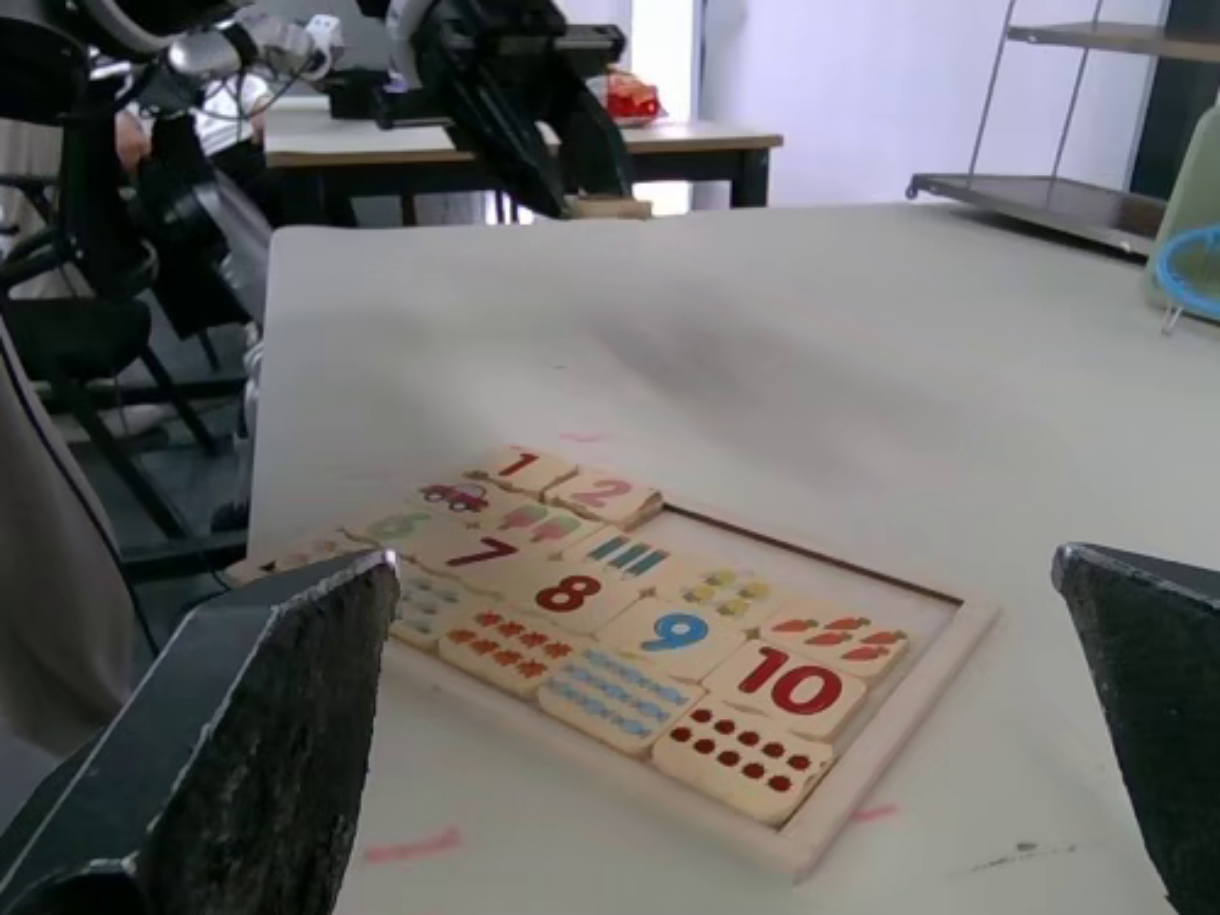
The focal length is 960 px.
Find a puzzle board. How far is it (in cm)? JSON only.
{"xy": [725, 642], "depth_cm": 25.7}
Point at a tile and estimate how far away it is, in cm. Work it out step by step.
Position in the image: (725, 752)
Opposite edges: (676, 724), (809, 792)
Size in pixels = √((809 - 676)² + (792 - 724)²) = 149 px
True size ≈ 3.5 cm
Distance = focal length · true size / size in pixels = 960 · 3.5 / 149 = 22.6 cm
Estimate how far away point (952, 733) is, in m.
0.230
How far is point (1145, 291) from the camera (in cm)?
57.6
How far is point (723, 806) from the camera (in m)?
0.207
